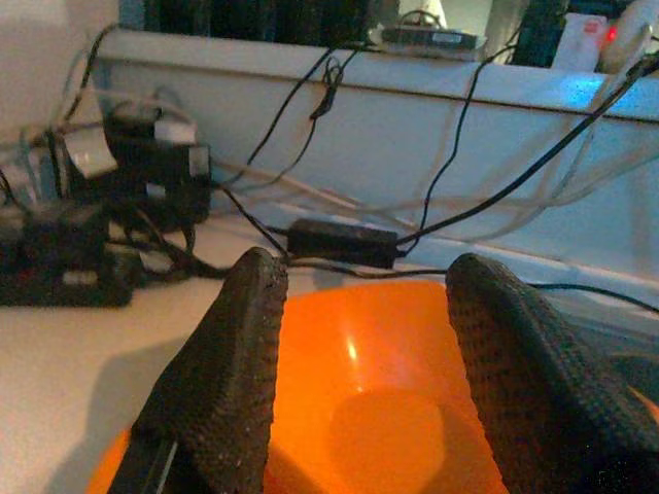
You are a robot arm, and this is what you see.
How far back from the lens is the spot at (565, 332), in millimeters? The camera is 65 mm from the spot at (565, 332).
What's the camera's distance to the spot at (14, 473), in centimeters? Its depth is about 20 cm.
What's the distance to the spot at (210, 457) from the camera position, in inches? Approximately 2 in.
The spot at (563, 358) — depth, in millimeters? The depth is 61 mm.
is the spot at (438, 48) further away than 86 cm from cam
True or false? false
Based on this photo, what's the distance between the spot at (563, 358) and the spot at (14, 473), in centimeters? About 26 cm.
